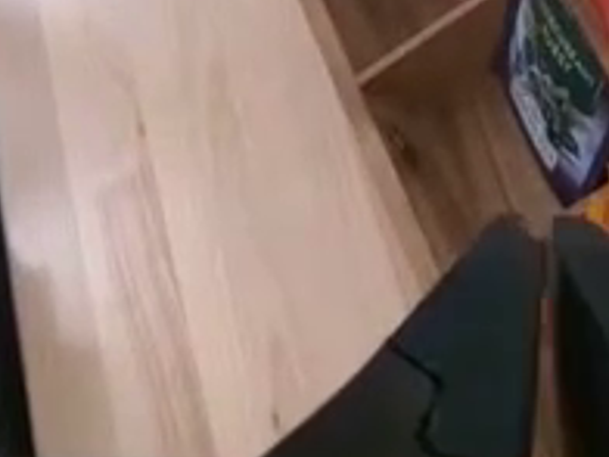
The estimated distance from the dark packet located at (557, 85) to point (163, 390) is 211 millimetres.
The dark packet located at (557, 85) lies at roughly 284 millimetres from the camera.
Measured from the camera, point (163, 390) is 417 millimetres away.
In camera coordinates, point (383, 430) has a depth of 64 millimetres.
Point (147, 296) lies at roughly 431 millimetres from the camera.
